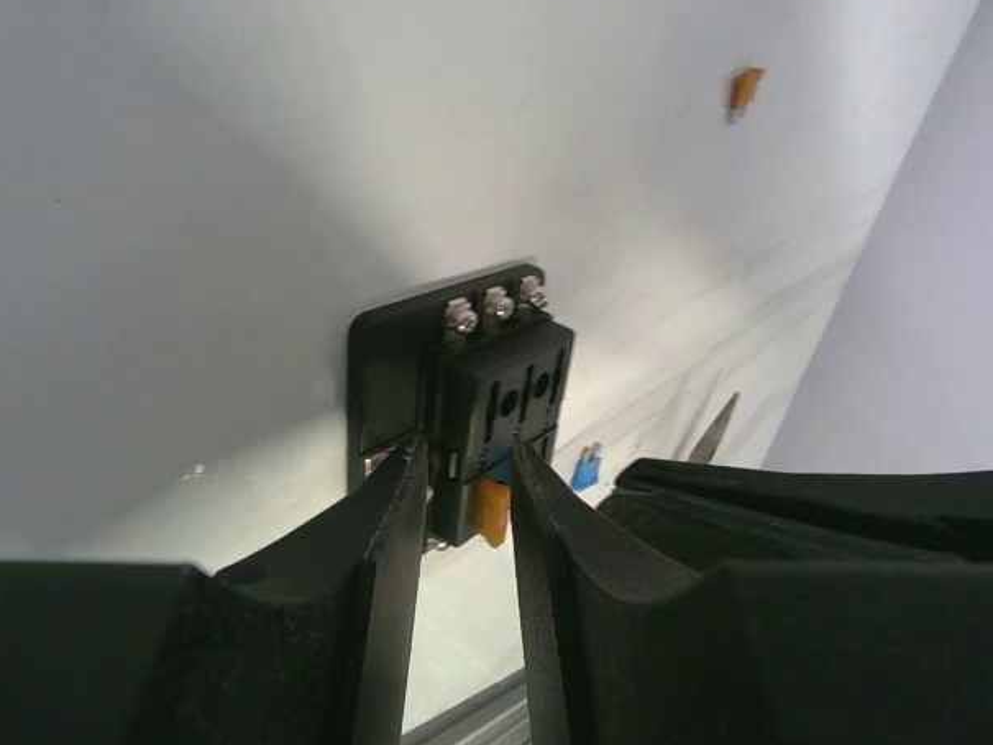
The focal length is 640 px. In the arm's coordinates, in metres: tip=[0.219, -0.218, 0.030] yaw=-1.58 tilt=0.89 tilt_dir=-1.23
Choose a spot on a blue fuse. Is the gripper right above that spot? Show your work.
Blue fuse: at (586, 473)
Where the gripper would land: (385, 414)
Error right in the picture ≈ 0.111 m
Error up in the picture ≈ -0.100 m
Picture right, in the arm's axes = (cos(yaw), sin(yaw)) = (cos(-1.58), sin(-1.58)) = (-0.009, -1.000)
Picture up, in the arm's axes = (-sin(yaw), cos(yaw)) = (1.000, -0.009)
Move = error right × picture right + error up × picture up = 0.111 × (-0.009, -1.000) + (-0.100) × (1.000, -0.009) = (-0.101, -0.110) m
New position = tip + move = (0.219, -0.218) + (-0.101, -0.110) = (0.118, -0.328) m
Length of the move = √((-0.101)² + (-0.110)²) = 0.149 m
Lined up (within 0.02 m)? 0.149 ≥ 0.02, so no
